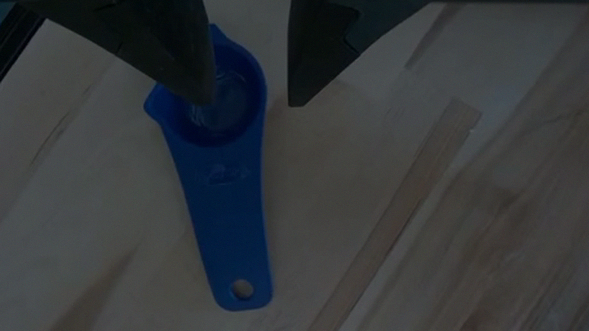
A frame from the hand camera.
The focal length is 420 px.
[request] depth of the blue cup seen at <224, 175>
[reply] about 19.2 cm
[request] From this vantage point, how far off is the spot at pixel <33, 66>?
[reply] about 23.3 cm
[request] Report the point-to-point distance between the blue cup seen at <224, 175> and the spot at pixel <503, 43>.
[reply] about 15.1 cm
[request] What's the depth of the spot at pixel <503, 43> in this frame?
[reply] about 20.7 cm
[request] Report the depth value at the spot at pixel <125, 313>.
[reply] about 21.0 cm
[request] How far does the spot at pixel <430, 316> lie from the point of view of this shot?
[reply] about 19.5 cm
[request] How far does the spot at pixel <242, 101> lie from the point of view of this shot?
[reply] about 20.1 cm
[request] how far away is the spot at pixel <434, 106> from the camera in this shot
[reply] about 20.7 cm
